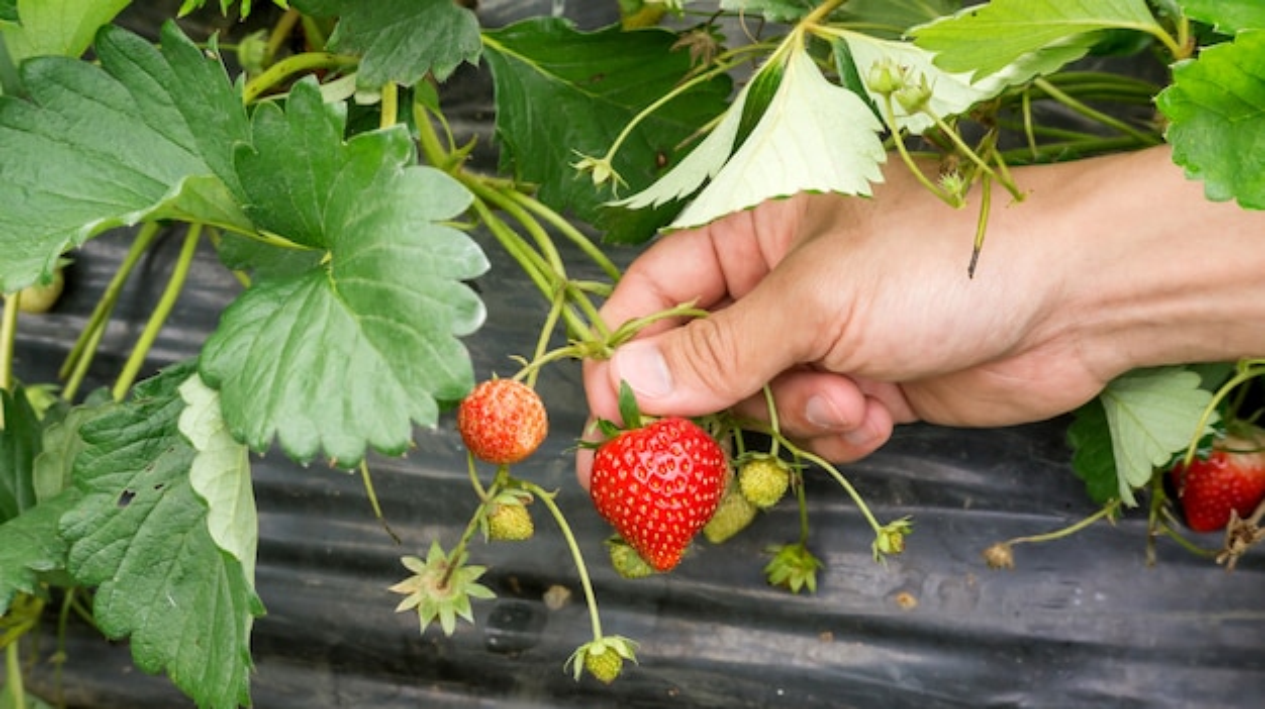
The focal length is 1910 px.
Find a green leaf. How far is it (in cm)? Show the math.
Pixel: (350, 299)
Endpoints: (338, 106), (338, 461)
Size in pixels = 461 − 106 = 355 px
Real size ≈ 8.3 cm
Depth = focal length × real size / size in pixels = 1910 × 8.3 / 355 = 44.7 cm
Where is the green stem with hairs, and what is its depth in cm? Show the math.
Pixel: (158, 314)
Endpoints: (116, 400), (201, 225)
Size in pixels = √((201 − 116)² + (400 − 225)²) = 195 px
Real size ≈ 6.0 cm
Depth = focal length × real size / size in pixels = 1910 × 6.0 / 195 = 58.8 cm
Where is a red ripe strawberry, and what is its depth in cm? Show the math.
Pixel: (659, 485)
Endpoints: (641, 554), (679, 419)
Size in pixels = √((679 − 641)² + (554 − 419)²) = 140 px
Real size ≈ 3.6 cm
Depth = focal length × real size / size in pixels = 1910 × 3.6 / 140 = 49.1 cm
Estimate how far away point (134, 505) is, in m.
0.488
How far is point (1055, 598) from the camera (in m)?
0.592
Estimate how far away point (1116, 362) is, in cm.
53.5
